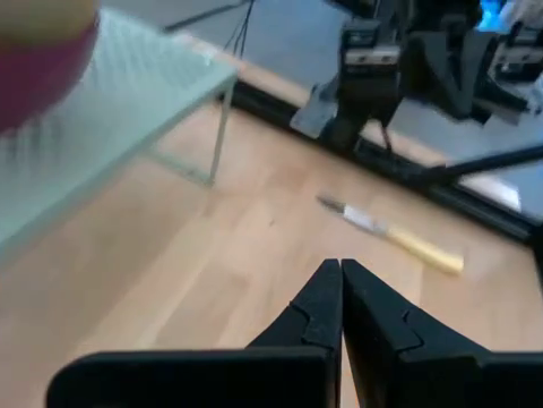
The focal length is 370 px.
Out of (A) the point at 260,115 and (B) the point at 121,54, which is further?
(A) the point at 260,115

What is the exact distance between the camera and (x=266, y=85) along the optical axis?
698mm

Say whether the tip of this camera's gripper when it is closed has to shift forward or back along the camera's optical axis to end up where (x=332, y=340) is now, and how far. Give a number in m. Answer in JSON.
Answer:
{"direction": "back", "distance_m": 0.047}

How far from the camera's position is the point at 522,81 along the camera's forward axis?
1.037 ft

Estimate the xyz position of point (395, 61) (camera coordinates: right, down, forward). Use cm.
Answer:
(11.0, -12.6, 31.7)

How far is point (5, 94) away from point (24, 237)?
0.225 ft

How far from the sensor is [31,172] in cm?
21.5

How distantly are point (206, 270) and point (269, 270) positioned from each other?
67 millimetres

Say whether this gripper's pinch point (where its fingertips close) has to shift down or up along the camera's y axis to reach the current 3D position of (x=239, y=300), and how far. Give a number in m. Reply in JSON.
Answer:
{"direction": "down", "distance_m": 0.075}

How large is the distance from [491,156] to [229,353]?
22.84 inches

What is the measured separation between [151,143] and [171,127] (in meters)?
0.028

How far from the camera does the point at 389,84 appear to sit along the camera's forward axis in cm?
33.9

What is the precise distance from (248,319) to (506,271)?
1.286 ft

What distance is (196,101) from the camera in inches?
12.47

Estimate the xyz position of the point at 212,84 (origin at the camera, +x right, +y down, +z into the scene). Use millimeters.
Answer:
(-53, -109, 341)

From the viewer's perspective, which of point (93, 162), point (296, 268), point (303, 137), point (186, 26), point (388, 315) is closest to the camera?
point (388, 315)

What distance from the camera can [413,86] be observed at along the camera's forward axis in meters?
0.315

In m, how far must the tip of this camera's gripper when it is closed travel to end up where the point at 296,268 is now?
0.306

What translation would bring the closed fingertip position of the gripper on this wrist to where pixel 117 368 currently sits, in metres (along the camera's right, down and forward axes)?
(-0.035, -0.004, -0.071)

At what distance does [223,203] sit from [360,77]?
216 millimetres

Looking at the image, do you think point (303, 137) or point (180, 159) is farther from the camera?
point (303, 137)

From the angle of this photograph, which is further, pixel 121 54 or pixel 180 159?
pixel 180 159

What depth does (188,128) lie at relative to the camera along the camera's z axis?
1.764 ft

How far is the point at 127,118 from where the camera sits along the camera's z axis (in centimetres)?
27.3

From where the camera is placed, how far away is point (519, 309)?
451 mm

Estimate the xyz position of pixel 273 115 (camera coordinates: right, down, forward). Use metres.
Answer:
(0.004, -0.145, 0.601)

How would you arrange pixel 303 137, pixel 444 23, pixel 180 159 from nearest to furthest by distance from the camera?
pixel 444 23, pixel 180 159, pixel 303 137
